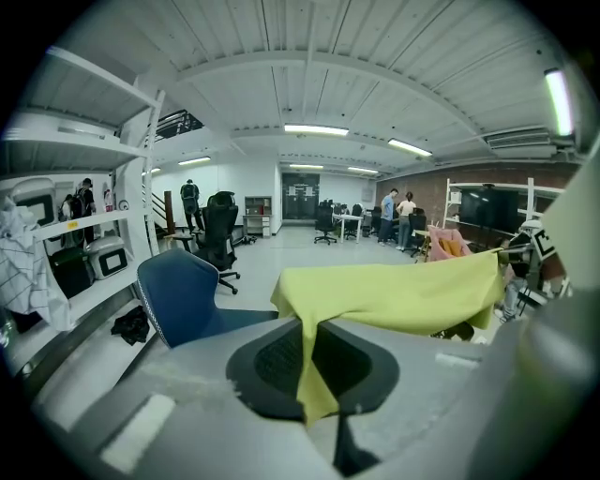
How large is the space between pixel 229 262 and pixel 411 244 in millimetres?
3999

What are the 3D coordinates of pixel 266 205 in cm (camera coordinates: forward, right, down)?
(418.6, -116.5, -120.7)

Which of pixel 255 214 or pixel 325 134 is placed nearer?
pixel 325 134

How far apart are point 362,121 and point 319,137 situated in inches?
47.84

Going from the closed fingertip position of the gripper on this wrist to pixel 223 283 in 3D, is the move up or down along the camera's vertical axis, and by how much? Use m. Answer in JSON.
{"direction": "down", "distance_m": 0.394}

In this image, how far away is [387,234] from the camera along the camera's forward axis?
148.34 inches

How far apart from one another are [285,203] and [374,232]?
3.632m

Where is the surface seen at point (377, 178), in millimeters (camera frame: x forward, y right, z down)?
(4912, 2853, -2614)

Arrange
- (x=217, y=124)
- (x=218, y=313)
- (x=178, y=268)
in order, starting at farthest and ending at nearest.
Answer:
(x=217, y=124)
(x=218, y=313)
(x=178, y=268)

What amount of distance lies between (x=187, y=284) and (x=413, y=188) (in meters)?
6.028

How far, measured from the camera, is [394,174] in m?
4.684

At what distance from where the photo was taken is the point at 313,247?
345.3 centimetres

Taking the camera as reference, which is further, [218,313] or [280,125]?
[280,125]

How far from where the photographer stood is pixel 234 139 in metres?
2.719

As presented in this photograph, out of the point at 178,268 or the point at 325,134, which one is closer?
the point at 178,268

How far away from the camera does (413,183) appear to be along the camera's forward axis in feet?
13.176

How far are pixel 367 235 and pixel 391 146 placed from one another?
2940 mm

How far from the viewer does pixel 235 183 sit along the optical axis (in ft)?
12.581

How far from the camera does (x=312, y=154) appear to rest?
4.305 m

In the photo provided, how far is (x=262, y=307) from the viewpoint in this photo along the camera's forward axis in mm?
1355

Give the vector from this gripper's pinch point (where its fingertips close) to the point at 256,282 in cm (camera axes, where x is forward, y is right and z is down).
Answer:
(169.0, -65.1, 45.1)

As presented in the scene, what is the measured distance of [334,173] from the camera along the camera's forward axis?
4840mm

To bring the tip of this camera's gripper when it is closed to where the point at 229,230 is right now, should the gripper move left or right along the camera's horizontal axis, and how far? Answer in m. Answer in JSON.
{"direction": "left", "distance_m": 0.876}

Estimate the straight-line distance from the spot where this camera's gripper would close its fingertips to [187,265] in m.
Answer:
0.689

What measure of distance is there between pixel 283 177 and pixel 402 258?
453.7 centimetres

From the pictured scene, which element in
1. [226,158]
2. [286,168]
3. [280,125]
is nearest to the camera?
[280,125]

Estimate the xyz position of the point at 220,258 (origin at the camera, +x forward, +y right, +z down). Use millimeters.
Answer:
(1345, -872, 139)
